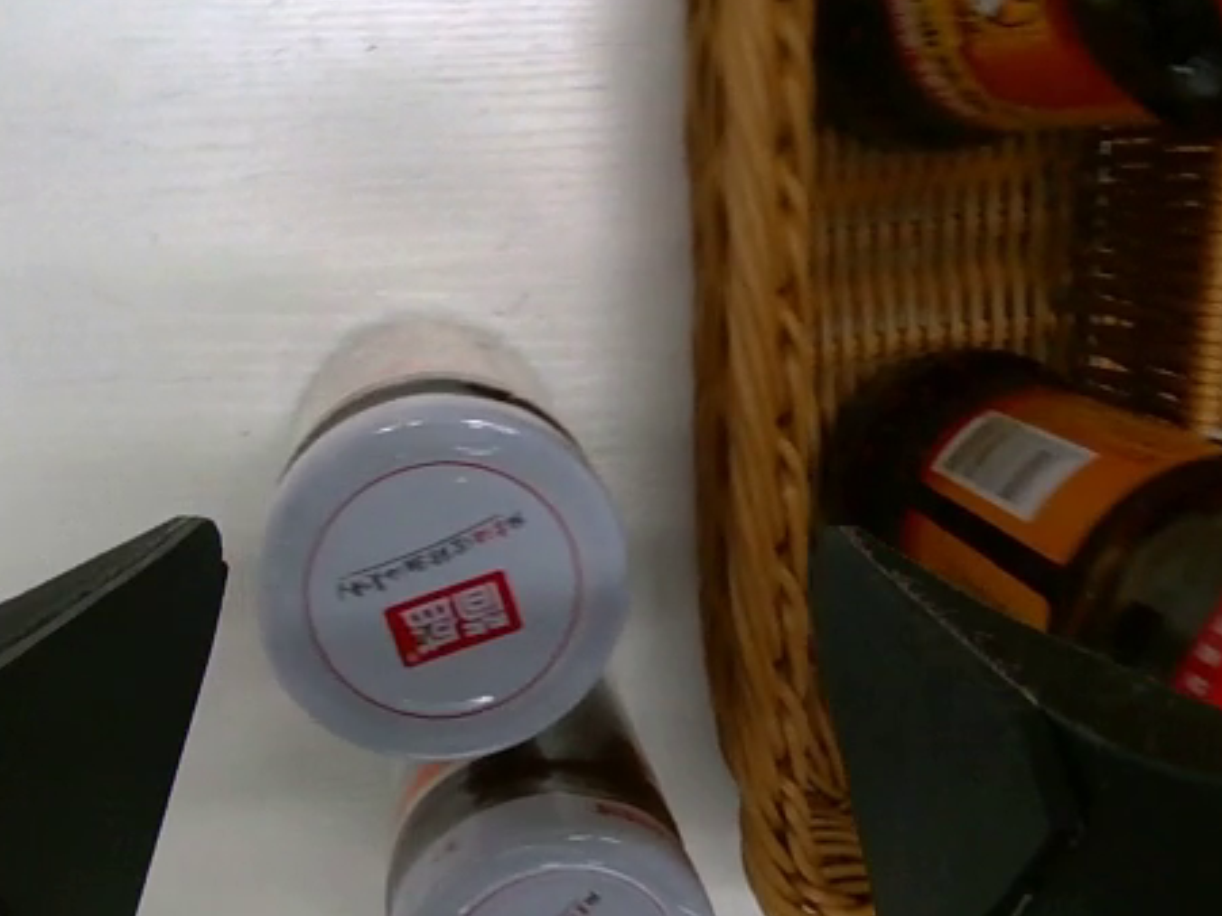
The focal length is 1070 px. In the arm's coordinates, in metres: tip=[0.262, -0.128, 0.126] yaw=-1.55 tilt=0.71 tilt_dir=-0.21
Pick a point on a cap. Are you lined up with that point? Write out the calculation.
Cap: at (445, 565)
Spot straight below the gripper: (492, 509)
Gap right in the picture ≈ -0.008 m
Gap up in the picture ≈ -0.009 m
Picture right, in the arm's axes = (cos(yaw), sin(yaw)) = (cos(-1.55), sin(-1.55)) = (0.021, -1.000)
Picture up, in the arm's axes = (-sin(yaw), cos(yaw)) = (1.000, 0.021)
Move = gap right × picture right + gap up × picture up = -0.008 × (0.021, -1.000) + (-0.009) × (1.000, 0.021) = (-0.009, 0.008) m
Target = tip + move = (0.262, -0.128) + (-0.009, 0.008) = (0.253, -0.120) m
Length of the move = √((-0.009)² + 0.008²) = 0.012 m
Lined up (within 0.02 m)? 0.012 < 0.02, so yes
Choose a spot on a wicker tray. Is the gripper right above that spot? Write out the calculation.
Wicker tray: at (1209, 307)
Spot straight below the gripper: (492, 509)
Gap right in the picture ≈ 0.153 m
Gap up in the picture ≈ 0.027 m
Picture right, in the arm's axes = (cos(yaw), sin(yaw)) = (cos(-1.55), sin(-1.55)) = (0.021, -1.000)
Picture up, in the arm's axes = (-sin(yaw), cos(yaw)) = (1.000, 0.021)
Move = gap right × picture right + gap up × picture up = 0.153 × (0.021, -1.000) + 0.027 × (1.000, 0.021) = (0.030, -0.152) m
Target = tip + move = (0.262, -0.128) + (0.030, -0.152) = (0.292, -0.280) m
Length of the move = √(0.030² + (-0.152)²) = 0.155 m
Lined up (within 0.02 m)? 0.155 ≥ 0.02, so no
